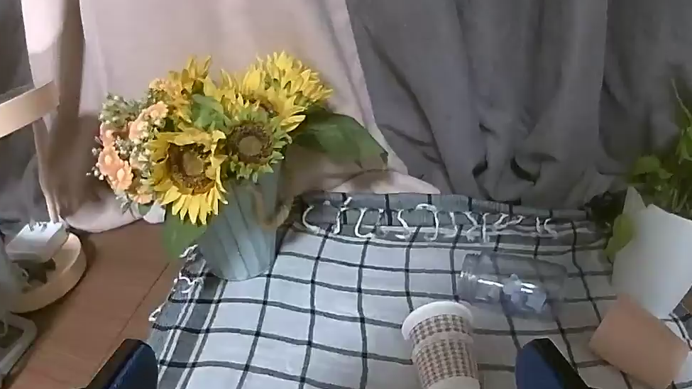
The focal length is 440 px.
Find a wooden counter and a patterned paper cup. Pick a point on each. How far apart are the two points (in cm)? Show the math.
Wooden counter: at (108, 297), depth ≈ 55.1 cm
Patterned paper cup: at (443, 360), depth ≈ 37.0 cm
Gap in the image plane ≈ 41.8 cm
Depth gap = 55.1 - 37.0 = 18.1 cm
Straight-line distance = sqrt(gap in the image plane^2 + depth gap^2) = sqrt(41.8^2 + 18.1^2) = 45.6 cm
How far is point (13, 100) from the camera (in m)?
0.402
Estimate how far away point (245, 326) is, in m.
0.496
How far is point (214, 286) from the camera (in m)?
0.561
